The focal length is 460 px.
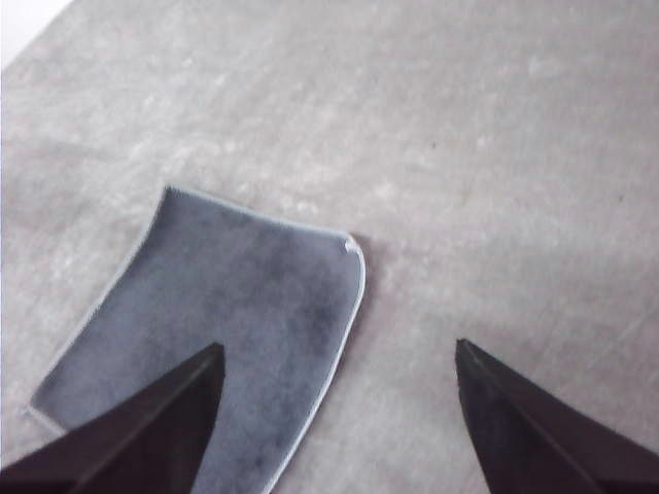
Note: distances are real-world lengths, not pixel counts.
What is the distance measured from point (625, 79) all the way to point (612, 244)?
0.152m

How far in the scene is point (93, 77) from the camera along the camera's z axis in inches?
26.45

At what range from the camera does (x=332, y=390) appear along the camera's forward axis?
1.024 ft

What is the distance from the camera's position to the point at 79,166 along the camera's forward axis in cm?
56.0

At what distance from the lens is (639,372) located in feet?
0.851

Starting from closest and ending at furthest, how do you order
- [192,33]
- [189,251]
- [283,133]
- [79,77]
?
[189,251], [283,133], [192,33], [79,77]

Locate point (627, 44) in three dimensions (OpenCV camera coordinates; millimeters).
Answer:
(237, -165, 382)

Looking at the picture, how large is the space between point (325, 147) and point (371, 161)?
0.052 meters

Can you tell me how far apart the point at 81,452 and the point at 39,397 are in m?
0.388

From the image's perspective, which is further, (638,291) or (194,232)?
(194,232)

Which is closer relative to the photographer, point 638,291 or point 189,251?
point 638,291

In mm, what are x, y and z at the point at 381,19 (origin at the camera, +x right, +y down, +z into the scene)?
(47, -249, 513)

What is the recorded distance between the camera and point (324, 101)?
1.548 feet

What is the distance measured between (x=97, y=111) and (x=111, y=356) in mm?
377

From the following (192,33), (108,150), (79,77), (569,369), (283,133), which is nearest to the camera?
(569,369)

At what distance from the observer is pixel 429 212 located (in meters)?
0.360

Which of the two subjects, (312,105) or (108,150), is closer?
(312,105)

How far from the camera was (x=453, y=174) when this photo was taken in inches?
14.64

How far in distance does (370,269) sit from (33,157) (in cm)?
51.0

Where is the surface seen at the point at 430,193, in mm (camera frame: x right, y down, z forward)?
(73, -41, 369)

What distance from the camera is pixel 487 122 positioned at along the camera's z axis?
0.387m

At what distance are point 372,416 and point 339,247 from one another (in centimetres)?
13.3

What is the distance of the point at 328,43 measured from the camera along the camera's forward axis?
20.56 inches
